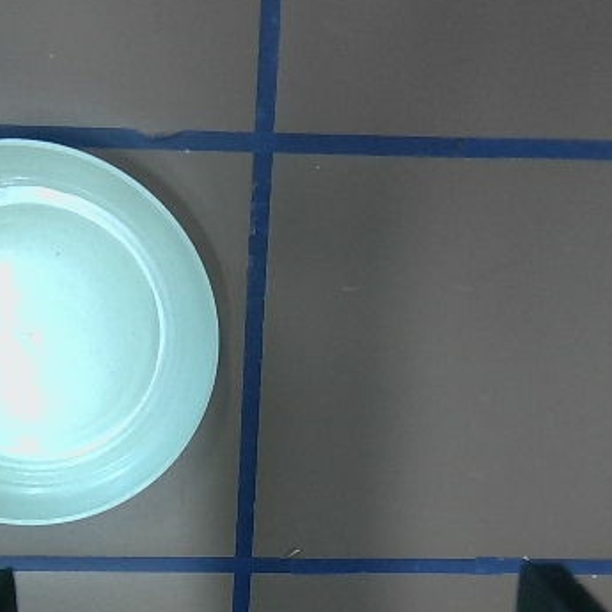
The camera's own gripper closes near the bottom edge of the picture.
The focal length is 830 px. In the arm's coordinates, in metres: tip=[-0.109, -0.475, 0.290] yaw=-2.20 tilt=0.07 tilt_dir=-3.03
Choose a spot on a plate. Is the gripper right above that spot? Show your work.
Plate: at (20, 330)
Going straight down, the gripper lands at: (214, 322)
Offset right in the picture ≈ -0.101 m
Offset up in the picture ≈ -0.004 m
Picture right, in the arm's axes = (cos(yaw), sin(yaw)) = (cos(-2.20), sin(-2.20)) = (-0.589, -0.808)
Picture up, in the arm's axes = (-sin(yaw), cos(yaw)) = (0.808, -0.589)
Move = offset right × picture right + offset up × picture up = -0.101 × (-0.589, -0.808) + (-0.004) × (0.808, -0.589) = (0.056, 0.084) m
New position = tip + move = (-0.109, -0.475) + (0.056, 0.084) = (-0.053, -0.391) m
Length of the move = √(0.056² + 0.084²) = 0.101 m
Lined up (within 0.02 m)? 0.101 ≥ 0.02, so no
